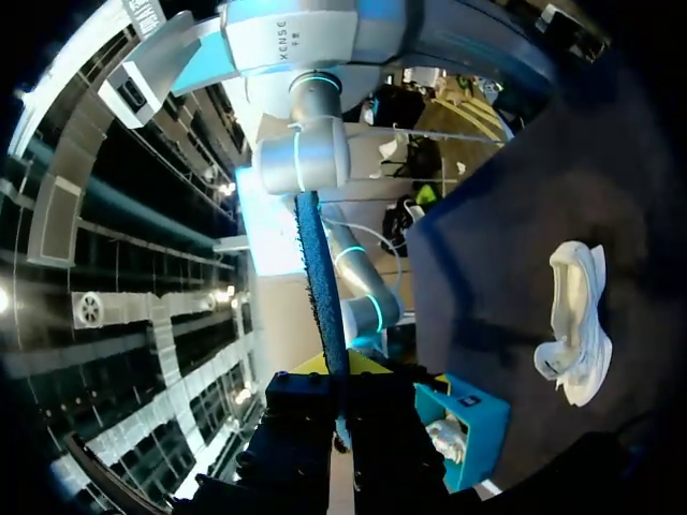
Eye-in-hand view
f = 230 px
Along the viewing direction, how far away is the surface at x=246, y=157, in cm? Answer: I'd estimate 610.4 centimetres.
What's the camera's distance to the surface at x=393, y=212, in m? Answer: Roughly 1.863 metres from the viewpoint.
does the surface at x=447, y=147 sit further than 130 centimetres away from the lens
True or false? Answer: true
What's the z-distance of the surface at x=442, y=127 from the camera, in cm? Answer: Roughly 175.6 centimetres.
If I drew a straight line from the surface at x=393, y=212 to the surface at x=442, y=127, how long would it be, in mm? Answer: Estimated: 1048 millimetres.
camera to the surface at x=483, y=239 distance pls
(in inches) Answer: Maybe 21.0 inches.
